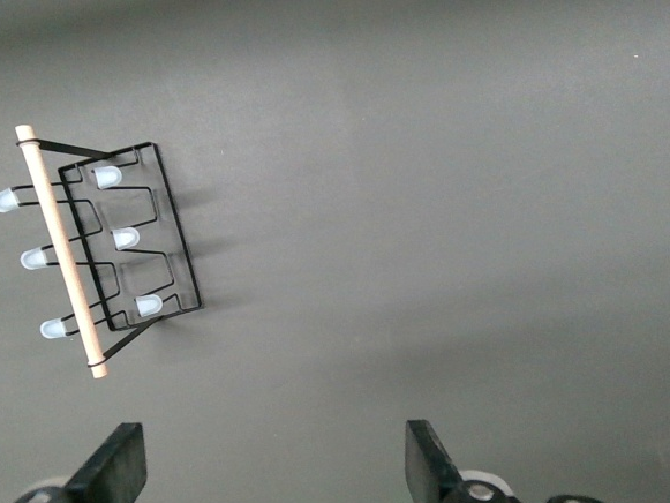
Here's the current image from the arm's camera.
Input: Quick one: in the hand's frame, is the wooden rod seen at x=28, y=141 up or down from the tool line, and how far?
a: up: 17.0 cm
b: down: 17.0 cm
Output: a
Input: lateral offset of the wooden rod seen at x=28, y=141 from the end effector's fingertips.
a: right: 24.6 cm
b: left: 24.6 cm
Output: b
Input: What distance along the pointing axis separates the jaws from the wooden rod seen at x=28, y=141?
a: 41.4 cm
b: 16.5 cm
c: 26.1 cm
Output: c
